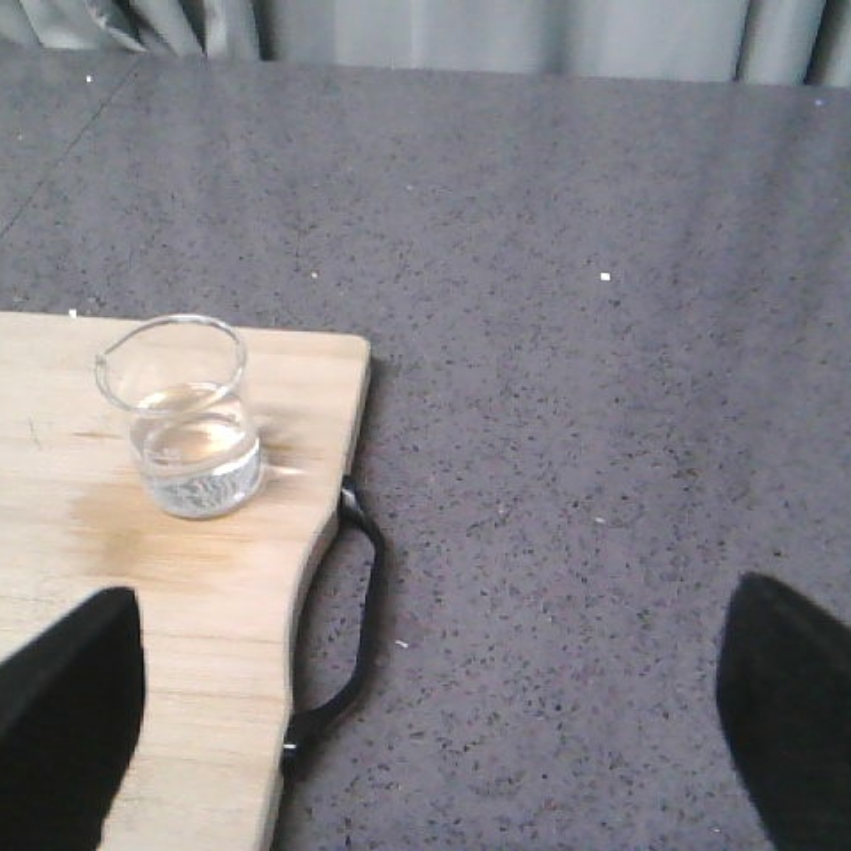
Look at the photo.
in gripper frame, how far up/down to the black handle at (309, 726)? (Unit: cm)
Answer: In the end effector's frame, the vertical correction needed to align with the black handle at (309, 726) is 11.6 cm down.
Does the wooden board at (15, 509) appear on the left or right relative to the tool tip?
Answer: Left, I think.
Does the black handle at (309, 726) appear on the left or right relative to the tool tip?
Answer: Left, I think.
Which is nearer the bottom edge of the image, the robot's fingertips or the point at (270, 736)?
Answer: The point at (270, 736) is nearer the bottom of the image than the robot's fingertips.
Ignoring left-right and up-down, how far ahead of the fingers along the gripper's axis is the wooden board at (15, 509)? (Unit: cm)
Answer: About 19.2 cm.
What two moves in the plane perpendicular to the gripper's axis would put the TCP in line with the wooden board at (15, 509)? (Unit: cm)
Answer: Shift 15.6 cm to the left and 7.8 cm down.
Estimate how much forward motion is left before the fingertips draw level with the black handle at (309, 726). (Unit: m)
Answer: About 0.119 m.
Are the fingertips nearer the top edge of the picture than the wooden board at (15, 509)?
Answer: No.
